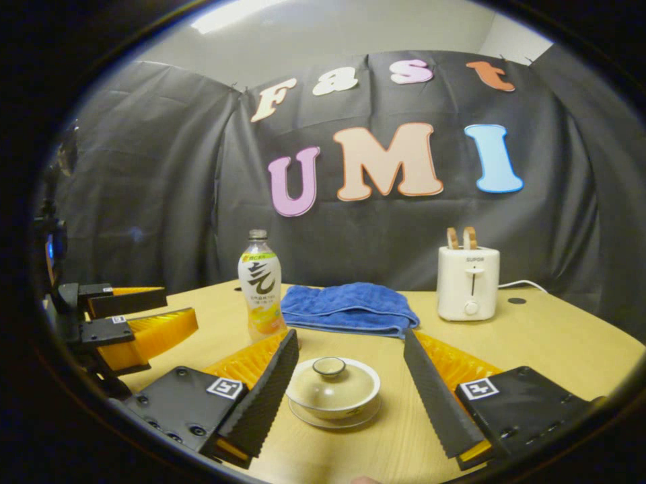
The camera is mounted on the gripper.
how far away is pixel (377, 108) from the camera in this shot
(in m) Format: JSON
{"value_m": 0.759}

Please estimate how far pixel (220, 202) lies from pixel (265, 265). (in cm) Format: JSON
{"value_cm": 107.0}

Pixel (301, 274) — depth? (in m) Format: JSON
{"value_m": 0.950}

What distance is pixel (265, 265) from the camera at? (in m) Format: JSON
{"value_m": 0.312}

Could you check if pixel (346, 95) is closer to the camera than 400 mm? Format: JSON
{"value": false}

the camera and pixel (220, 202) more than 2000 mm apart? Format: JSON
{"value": false}

